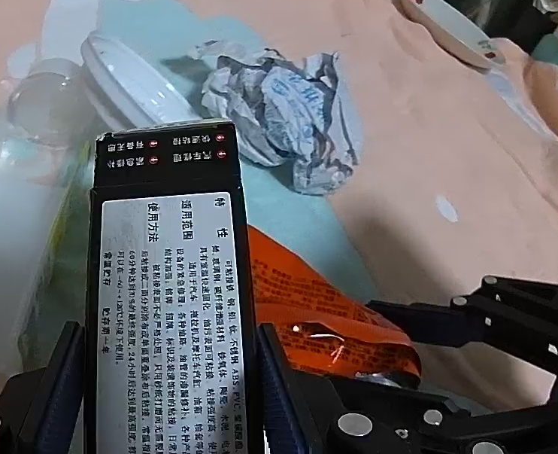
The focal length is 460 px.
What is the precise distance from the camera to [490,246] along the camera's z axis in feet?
1.039

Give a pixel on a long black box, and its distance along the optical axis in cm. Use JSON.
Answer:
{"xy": [172, 333], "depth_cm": 10.8}

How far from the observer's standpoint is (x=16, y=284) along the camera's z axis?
0.539 feet

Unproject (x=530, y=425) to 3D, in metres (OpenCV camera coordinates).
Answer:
(0.092, 0.067, 0.135)

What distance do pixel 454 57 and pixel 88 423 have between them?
57.8 centimetres

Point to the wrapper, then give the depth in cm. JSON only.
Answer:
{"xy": [325, 303], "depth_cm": 18.5}

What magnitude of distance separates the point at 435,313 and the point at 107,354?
15.2 centimetres

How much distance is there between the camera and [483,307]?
20.1 cm

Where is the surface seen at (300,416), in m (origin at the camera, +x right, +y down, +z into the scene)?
(0.005, 0.036, 0.085)

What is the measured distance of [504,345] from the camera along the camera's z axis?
0.638 feet

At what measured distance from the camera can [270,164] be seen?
0.836ft

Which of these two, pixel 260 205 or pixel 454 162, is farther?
pixel 454 162

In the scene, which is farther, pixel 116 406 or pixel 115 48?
pixel 115 48

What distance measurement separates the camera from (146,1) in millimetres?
342

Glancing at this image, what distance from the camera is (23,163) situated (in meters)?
0.201

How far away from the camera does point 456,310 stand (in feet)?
0.672

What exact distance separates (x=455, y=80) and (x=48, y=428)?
503mm

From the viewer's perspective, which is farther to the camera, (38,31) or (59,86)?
(38,31)

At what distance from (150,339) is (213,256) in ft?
0.087
